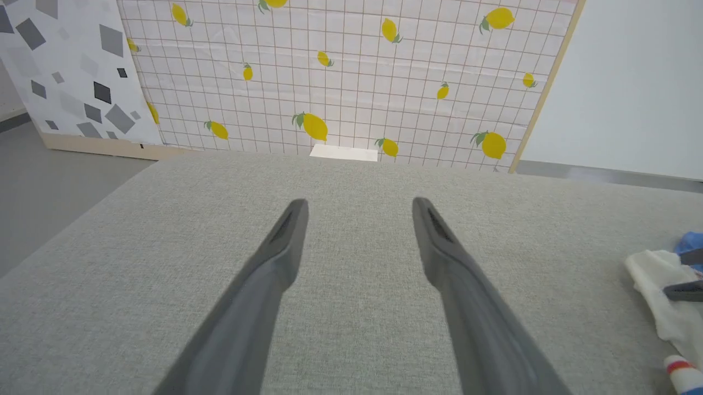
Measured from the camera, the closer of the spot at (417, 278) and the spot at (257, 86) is the spot at (417, 278).
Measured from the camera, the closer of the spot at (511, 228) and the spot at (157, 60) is the spot at (511, 228).
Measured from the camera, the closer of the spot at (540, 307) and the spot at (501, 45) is the spot at (540, 307).
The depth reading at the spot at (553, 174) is 109.8 cm.
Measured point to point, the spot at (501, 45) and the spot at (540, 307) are 74.1 cm apart.
